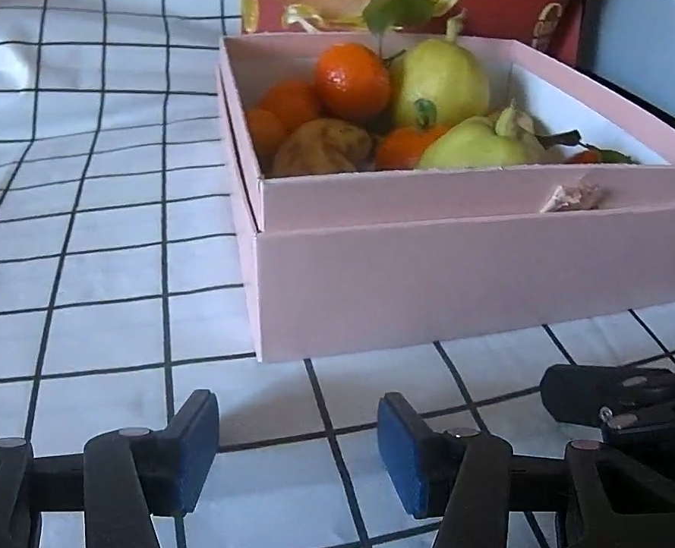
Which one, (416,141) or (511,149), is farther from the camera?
(416,141)

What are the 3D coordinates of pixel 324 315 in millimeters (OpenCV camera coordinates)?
(-4, 13, 182)

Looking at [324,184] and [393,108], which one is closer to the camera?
[324,184]

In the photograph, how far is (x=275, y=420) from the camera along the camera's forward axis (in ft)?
0.556

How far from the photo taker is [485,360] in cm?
19.6

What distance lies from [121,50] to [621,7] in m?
0.373

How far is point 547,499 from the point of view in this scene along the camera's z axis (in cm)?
8.7

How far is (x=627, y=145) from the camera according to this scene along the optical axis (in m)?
0.256

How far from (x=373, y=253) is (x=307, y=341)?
3.9cm

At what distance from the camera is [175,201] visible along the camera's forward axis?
27.7cm

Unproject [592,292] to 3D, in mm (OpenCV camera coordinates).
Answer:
(100, 7, 208)

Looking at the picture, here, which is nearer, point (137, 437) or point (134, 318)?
point (137, 437)

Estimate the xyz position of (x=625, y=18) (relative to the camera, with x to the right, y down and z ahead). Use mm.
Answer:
(221, -191, 360)

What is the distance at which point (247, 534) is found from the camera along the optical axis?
0.137 metres

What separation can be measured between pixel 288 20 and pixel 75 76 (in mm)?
151

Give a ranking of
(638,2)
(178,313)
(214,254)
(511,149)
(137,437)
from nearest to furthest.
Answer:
(137,437) < (511,149) < (178,313) < (214,254) < (638,2)

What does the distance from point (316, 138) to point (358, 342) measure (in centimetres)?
10.8

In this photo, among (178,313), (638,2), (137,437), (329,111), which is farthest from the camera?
(638,2)

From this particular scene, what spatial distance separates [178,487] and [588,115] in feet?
0.936

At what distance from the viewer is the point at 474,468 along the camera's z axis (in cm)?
8.8

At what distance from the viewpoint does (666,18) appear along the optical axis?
31.9 cm

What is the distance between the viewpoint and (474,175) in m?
0.166

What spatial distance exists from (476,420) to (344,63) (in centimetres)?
20.0
